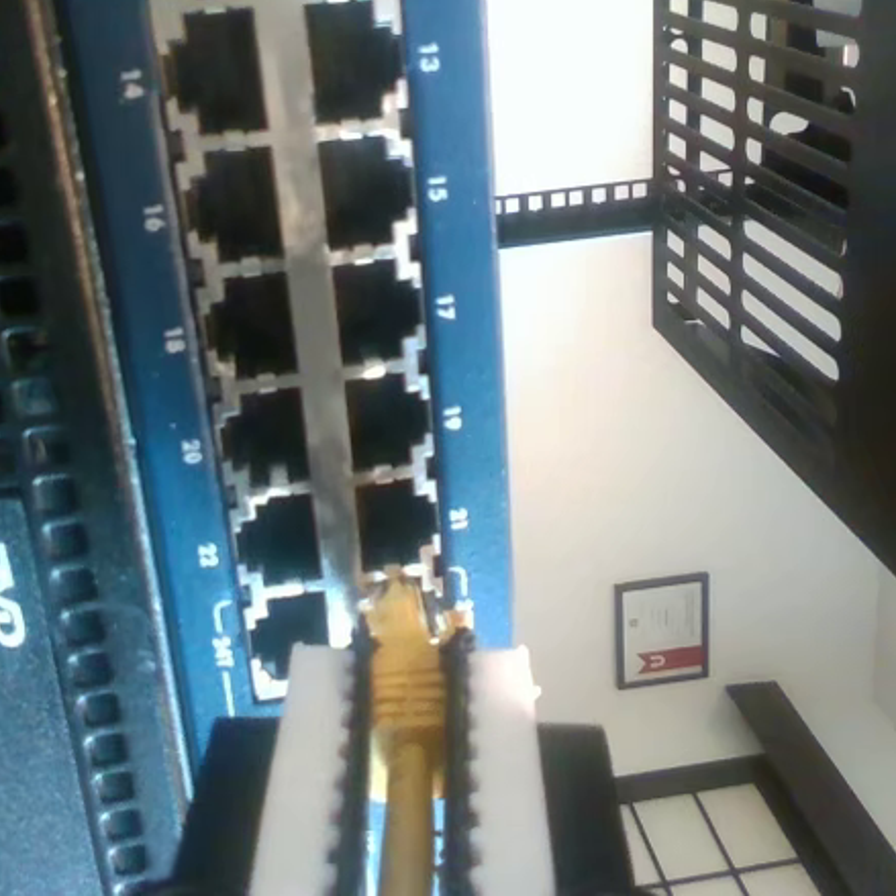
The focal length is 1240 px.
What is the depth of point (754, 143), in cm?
46.9
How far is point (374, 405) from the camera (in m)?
0.150
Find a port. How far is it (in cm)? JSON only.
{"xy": [354, 47], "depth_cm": 13.2}
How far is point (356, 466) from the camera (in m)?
0.152
